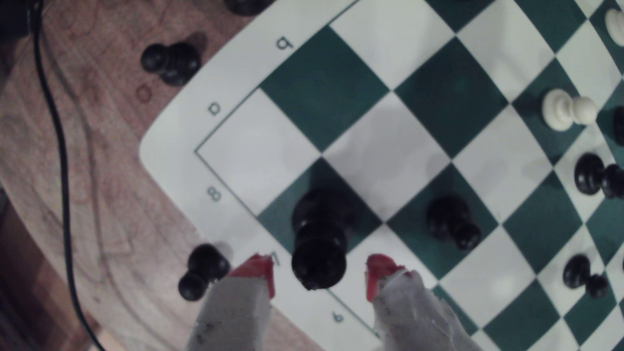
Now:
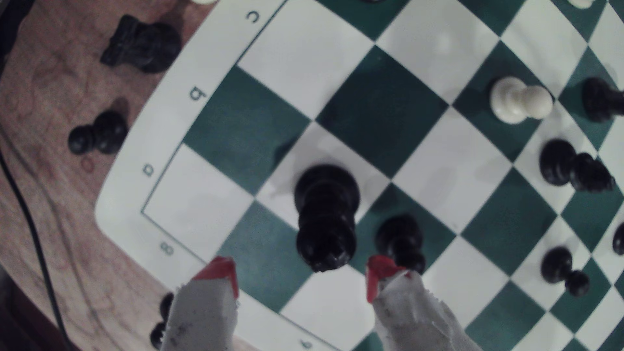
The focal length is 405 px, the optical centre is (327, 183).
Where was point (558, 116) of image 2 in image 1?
[593, 133]
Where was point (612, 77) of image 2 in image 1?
out of view
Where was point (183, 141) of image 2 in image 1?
[260, 86]
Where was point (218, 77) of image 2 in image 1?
[308, 32]
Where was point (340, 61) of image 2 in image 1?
[424, 44]
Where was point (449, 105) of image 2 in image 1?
[509, 103]
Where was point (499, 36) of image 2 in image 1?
[555, 53]
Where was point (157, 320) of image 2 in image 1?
[181, 273]
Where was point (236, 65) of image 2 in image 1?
[328, 25]
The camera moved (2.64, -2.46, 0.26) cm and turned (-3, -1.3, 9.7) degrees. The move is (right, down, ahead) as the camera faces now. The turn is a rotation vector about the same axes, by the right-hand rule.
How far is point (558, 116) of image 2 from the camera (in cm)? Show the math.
In image 1: (593, 133)
Lens distortion: too large to triangulate
Depth ≈ 14.5 cm
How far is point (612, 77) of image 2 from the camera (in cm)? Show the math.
In image 1: out of view, so can't triangulate
Depth ≈ 13.9 cm
